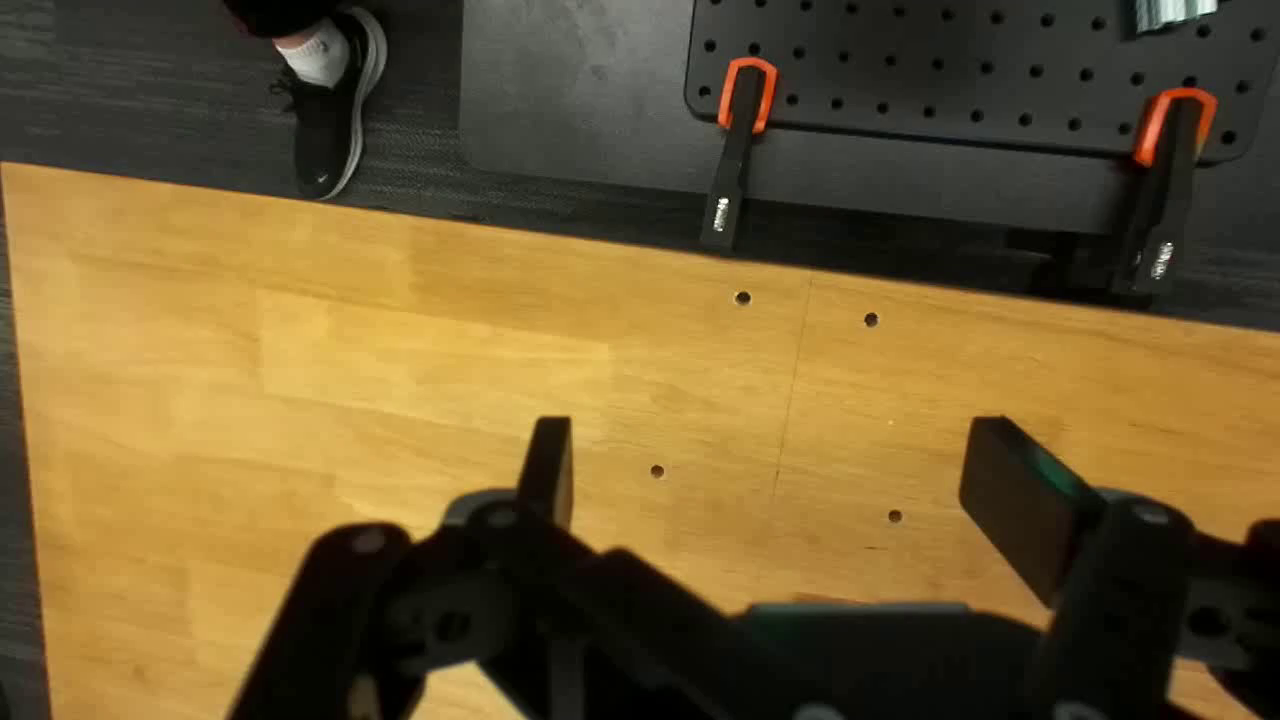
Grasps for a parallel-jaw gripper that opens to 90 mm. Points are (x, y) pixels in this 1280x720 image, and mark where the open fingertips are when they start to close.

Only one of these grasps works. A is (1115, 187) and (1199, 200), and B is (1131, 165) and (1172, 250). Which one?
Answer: A

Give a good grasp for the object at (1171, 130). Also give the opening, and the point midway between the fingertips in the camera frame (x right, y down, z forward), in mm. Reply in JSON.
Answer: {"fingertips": [[1115, 189], [1198, 198]], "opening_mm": 44, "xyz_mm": [301, -99, 430]}

